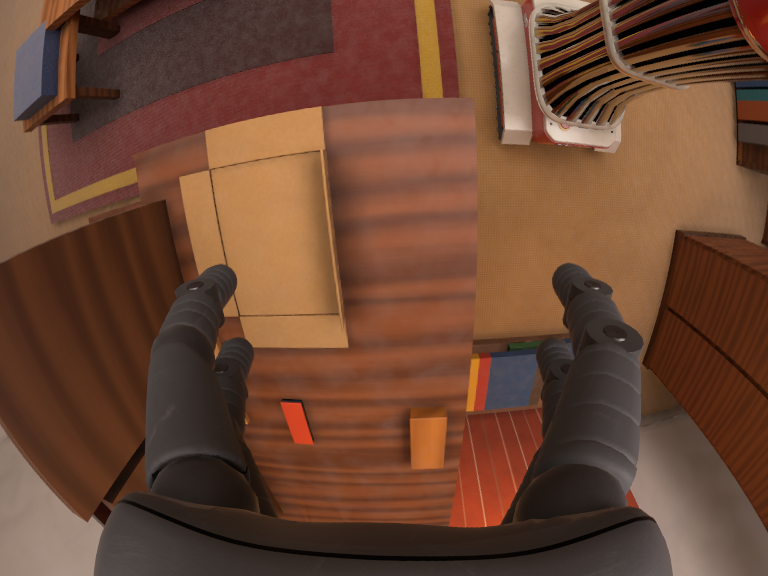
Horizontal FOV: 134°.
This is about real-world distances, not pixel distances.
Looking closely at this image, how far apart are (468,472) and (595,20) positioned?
1.58m

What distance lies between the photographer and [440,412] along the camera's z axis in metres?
0.46

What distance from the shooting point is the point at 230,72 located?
0.98 m

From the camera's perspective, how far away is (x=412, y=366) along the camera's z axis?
0.44 metres

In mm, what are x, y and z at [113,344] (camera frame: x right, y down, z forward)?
(-296, 62, 271)

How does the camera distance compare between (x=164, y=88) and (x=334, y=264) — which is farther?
(x=164, y=88)

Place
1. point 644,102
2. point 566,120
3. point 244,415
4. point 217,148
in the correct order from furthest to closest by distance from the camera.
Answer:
1. point 644,102
2. point 566,120
3. point 217,148
4. point 244,415

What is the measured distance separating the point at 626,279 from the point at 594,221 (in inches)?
14.10

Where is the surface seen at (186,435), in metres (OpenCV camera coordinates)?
(-0.033, 0.025, 0.044)

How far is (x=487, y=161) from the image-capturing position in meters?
1.11

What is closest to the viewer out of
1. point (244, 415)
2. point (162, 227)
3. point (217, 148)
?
point (244, 415)

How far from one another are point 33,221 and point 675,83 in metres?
3.17

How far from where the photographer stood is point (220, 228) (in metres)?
0.38

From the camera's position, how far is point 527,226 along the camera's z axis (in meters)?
1.20

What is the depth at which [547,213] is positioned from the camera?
3.838 feet

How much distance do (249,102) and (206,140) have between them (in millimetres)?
929

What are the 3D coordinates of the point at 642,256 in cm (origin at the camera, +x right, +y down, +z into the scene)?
(120.3, -14.7, 119.8)

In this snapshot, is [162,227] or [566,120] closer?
[162,227]

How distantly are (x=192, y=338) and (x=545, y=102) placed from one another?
3.449 ft

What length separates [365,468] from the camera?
544 mm

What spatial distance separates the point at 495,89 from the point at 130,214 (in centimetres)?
118.0

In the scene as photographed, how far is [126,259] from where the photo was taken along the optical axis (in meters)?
0.30

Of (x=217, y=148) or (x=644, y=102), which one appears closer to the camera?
(x=217, y=148)
